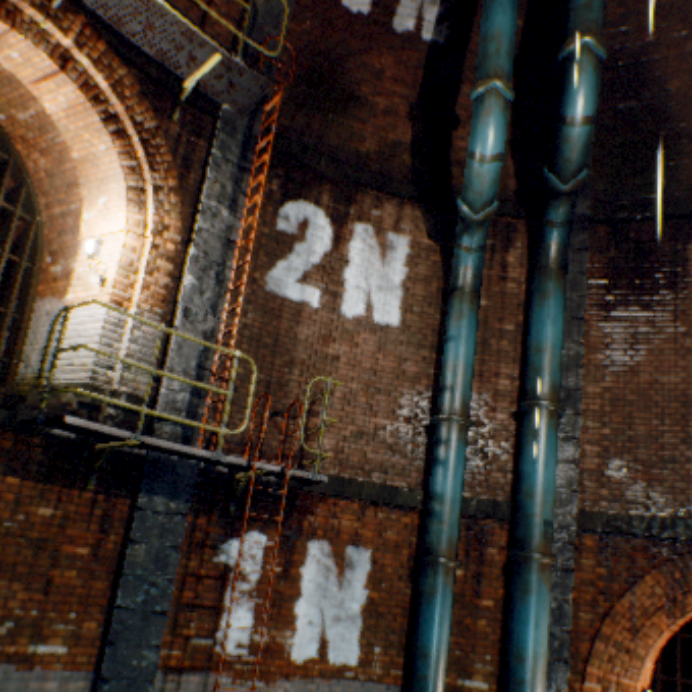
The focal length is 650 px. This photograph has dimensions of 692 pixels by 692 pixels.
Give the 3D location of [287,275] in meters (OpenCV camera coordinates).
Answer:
(-0.86, -1.01, 9.89)

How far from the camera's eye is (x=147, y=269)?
8546 millimetres

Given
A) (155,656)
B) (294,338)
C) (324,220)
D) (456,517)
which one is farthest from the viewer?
(324,220)

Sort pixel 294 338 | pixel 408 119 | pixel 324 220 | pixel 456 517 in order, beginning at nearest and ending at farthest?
pixel 456 517 → pixel 294 338 → pixel 324 220 → pixel 408 119

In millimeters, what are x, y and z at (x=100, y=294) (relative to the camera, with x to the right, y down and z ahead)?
(-3110, -623, 8416)

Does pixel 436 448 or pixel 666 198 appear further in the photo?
pixel 666 198

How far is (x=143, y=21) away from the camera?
850 cm

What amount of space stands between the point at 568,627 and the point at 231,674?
180 inches

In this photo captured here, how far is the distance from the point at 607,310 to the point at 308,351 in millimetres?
4745

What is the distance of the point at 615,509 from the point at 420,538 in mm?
2840

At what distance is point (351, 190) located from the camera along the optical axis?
10.7 metres

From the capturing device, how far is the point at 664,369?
31.7 feet

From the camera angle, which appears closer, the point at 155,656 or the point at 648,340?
the point at 155,656

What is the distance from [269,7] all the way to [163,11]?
2.50 meters

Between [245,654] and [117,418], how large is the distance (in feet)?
11.4

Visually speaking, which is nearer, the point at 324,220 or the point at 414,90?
the point at 324,220

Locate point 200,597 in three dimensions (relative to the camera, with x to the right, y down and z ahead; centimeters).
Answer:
(-187, 325, 814)

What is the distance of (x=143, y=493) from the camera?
786cm

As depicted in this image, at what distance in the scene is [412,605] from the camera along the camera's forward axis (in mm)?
8929

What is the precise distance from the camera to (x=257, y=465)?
7.76 meters

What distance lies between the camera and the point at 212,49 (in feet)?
28.8

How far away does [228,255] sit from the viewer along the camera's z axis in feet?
30.4

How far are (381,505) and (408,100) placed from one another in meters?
6.77
